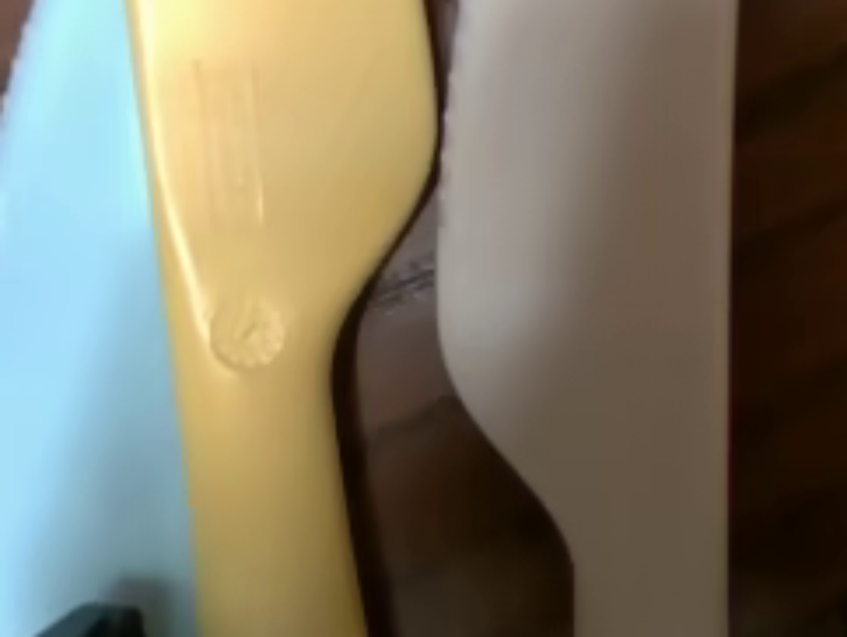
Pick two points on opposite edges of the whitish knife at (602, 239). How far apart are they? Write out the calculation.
Real size ≈ 2.3 cm
Endpoints: (443, 237), (726, 242)
Size in pixels = √((726 - 443)² + (242 - 237)²) = 283 px
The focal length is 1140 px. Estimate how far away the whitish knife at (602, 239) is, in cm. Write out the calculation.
Depth = focal length · real size / size in pixels = 1140 · 2.3 / 283 = 9.3 cm
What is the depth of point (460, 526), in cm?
9.8
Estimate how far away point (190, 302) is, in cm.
9.1
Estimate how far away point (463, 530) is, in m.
0.10
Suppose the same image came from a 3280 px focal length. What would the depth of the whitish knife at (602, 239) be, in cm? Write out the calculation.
Depth = focal length · real size / size in pixels = 3280 · 2.3 / 283 = 26.7 cm
